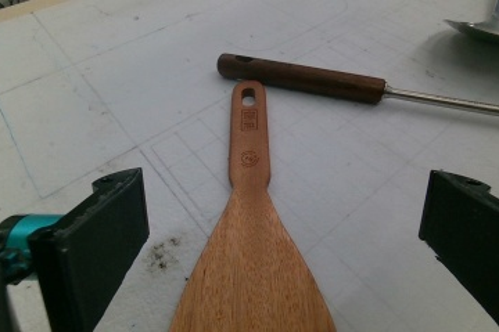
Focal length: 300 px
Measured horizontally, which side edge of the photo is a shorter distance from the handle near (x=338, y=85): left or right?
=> Right.
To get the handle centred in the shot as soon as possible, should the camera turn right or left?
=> Right.
